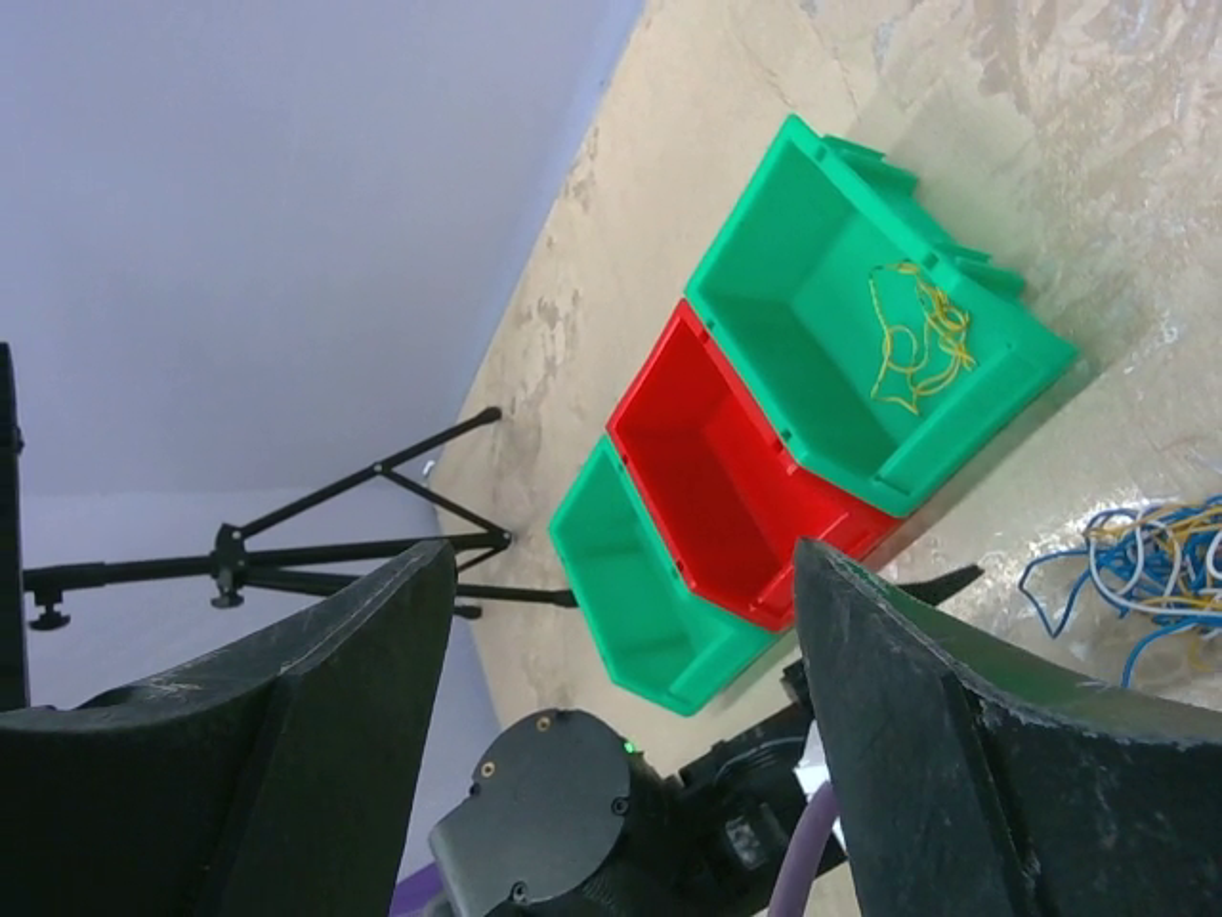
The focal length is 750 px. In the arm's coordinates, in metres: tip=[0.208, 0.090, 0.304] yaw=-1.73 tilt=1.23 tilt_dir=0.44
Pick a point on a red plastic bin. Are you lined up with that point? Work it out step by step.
Red plastic bin: pixel (732, 505)
Where the gripper would land if lowered vertically: (1179, 522)
Error right in the image: about -0.279 m
Error up in the image: about 0.000 m
Image right, in the arm's axes = (cos(yaw), sin(yaw)) = (cos(-1.73), sin(-1.73)) = (-0.159, -0.987)
Image up, in the arm's axes = (-sin(yaw), cos(yaw)) = (0.987, -0.159)
Move = error right * image right + error up * image up = -0.279 * (-0.159, -0.987) + 0.000 * (0.987, -0.159) = (0.044, 0.275) m
Goal = tip + move = (0.208, 0.090) + (0.044, 0.275) = (0.252, 0.365) m
Distance to move = sqrt(0.044^2 + 0.275^2) = 0.278 m
Lined up (within 0.02 m)? 0.278 >= 0.02, so no
